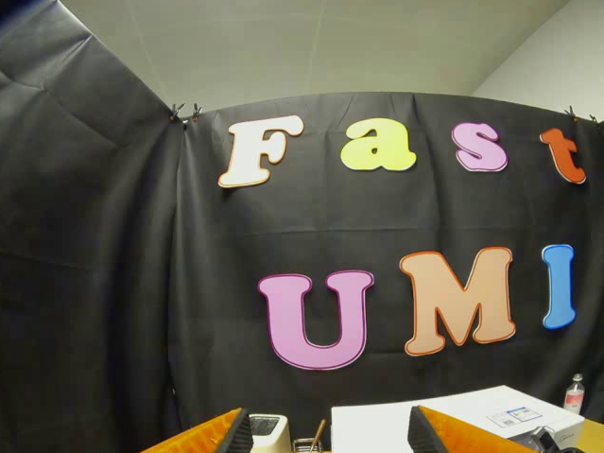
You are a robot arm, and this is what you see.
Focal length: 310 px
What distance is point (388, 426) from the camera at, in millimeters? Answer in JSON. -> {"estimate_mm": 382}
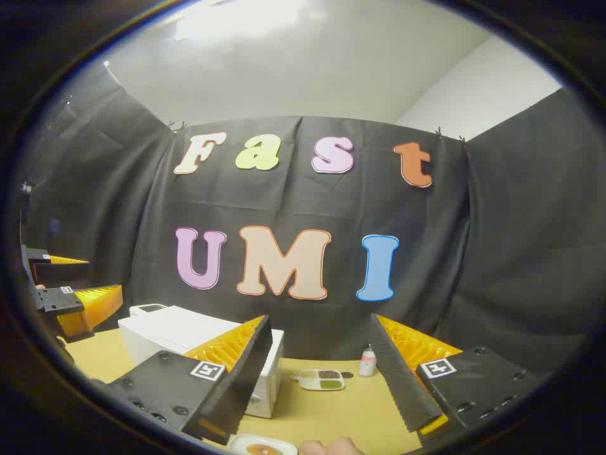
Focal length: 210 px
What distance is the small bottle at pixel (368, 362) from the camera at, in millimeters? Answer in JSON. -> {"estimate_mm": 562}
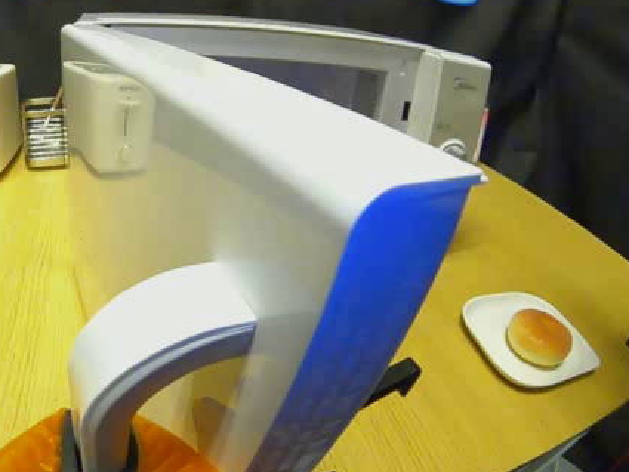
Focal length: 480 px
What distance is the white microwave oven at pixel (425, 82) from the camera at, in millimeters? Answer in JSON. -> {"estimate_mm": 441}
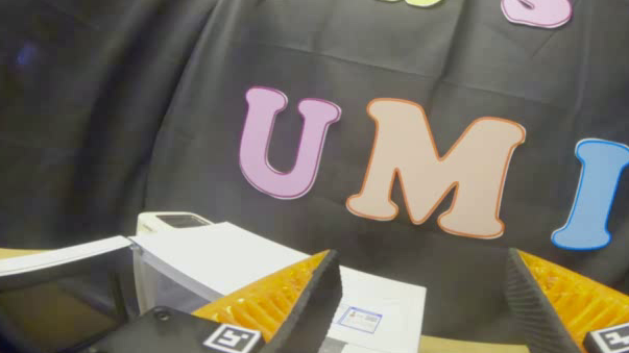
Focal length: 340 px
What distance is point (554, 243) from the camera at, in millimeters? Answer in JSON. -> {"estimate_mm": 618}
